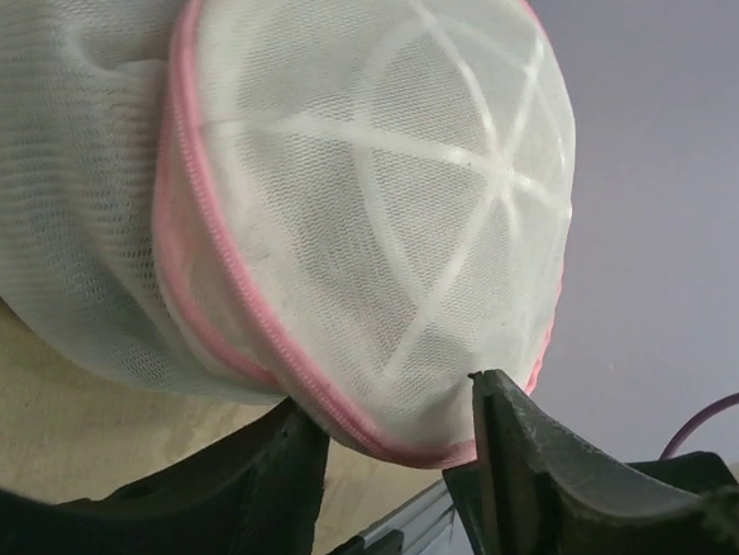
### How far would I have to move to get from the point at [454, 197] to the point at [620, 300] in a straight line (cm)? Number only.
55.2

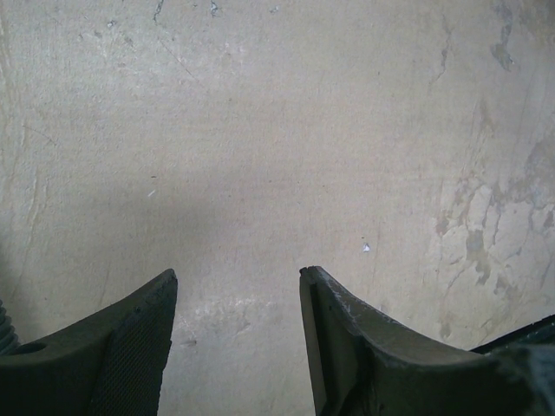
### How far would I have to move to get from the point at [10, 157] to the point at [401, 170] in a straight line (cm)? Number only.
22.5

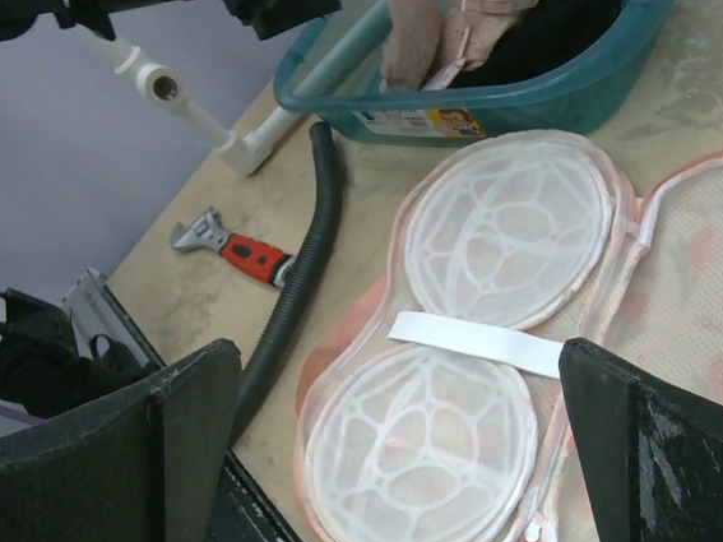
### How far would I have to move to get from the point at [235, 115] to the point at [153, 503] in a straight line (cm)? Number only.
77.4

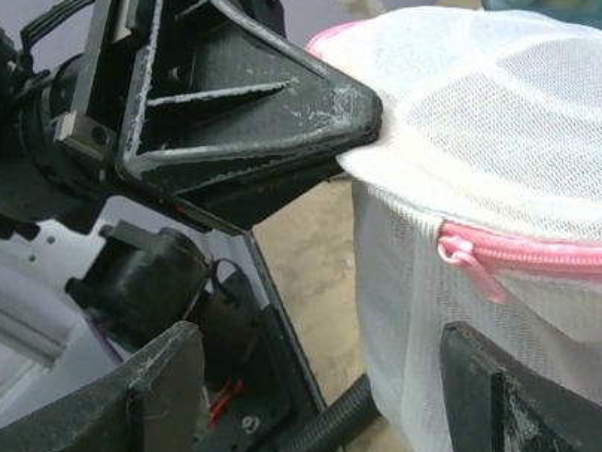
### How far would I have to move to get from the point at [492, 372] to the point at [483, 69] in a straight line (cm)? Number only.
10.1

